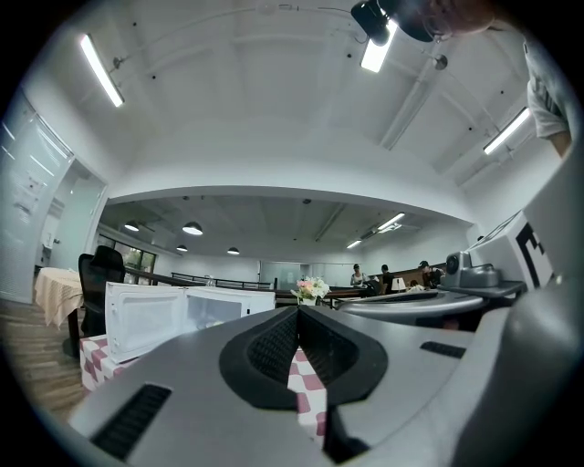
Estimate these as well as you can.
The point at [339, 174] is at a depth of 172 cm.
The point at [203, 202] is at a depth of 347 cm.
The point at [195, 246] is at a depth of 484 cm.
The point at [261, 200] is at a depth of 363 cm.
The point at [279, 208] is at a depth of 396 cm.
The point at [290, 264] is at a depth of 514 cm.
